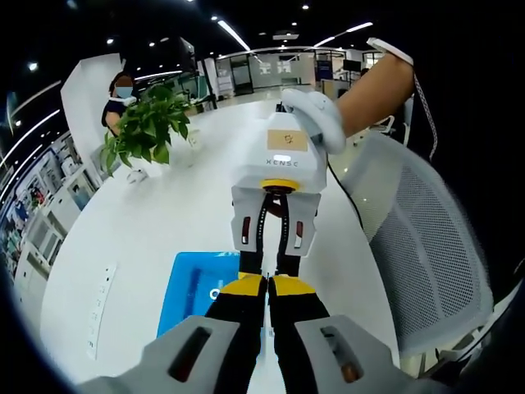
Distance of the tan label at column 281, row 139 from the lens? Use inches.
4.1
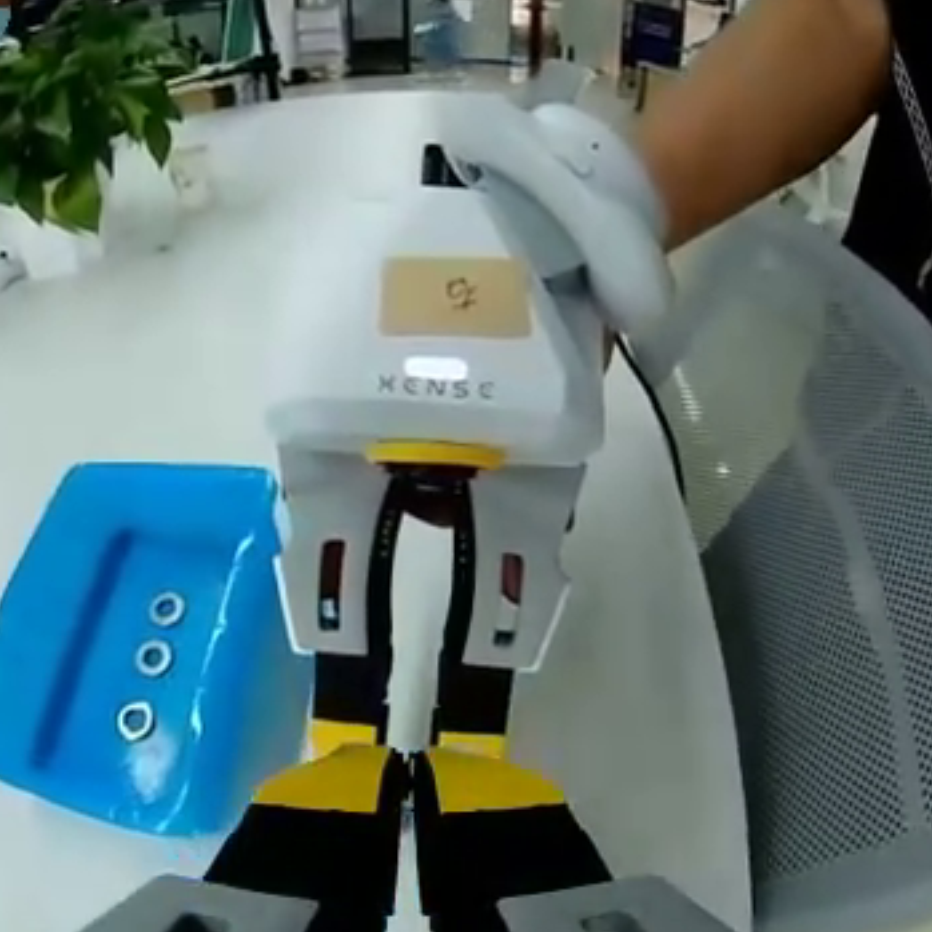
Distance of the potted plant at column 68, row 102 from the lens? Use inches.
14.2
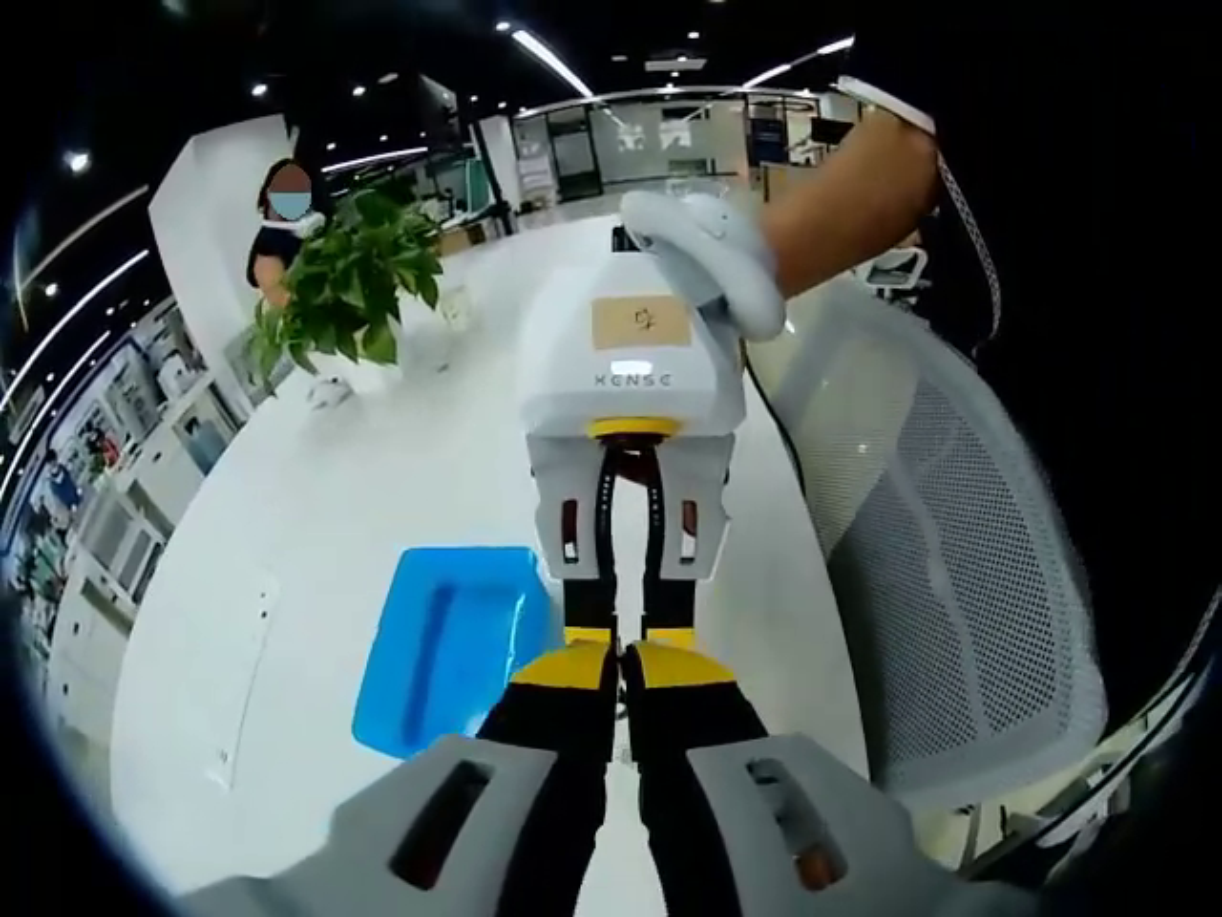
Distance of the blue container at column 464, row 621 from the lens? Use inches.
11.6
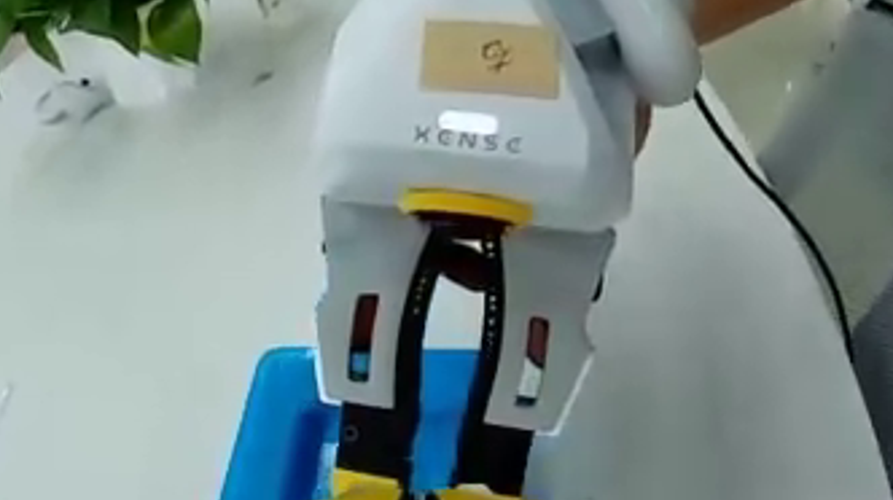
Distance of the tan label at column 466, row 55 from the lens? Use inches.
3.9
